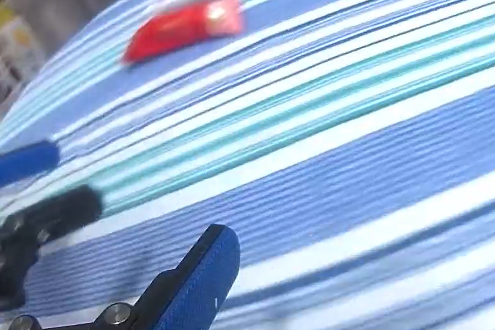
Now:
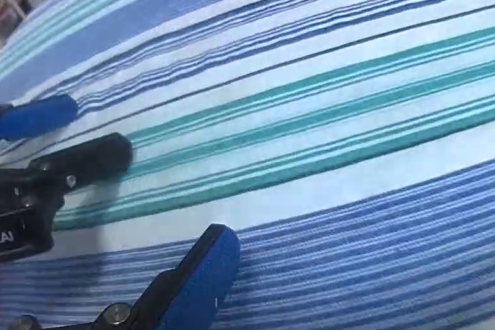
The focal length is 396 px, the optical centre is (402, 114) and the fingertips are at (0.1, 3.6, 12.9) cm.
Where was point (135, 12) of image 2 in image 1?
[106, 86]
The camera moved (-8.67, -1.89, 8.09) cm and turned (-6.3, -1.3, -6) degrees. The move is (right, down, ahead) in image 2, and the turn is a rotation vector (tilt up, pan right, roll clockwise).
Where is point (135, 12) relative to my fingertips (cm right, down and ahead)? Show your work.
In image 1: (106, 86)
Lens distortion: too large to triangulate
Estimated depth ~ 22.9 cm
Right of the camera ~ -19.0 cm
Down from the camera ~ -7.3 cm
Offset = (right, down, depth) - fingertips = (-19.0, -7.3, 22.9) - (0.1, 3.6, 12.9) = (-19.1, -10.9, 10.0) cm
Between the fingers? no
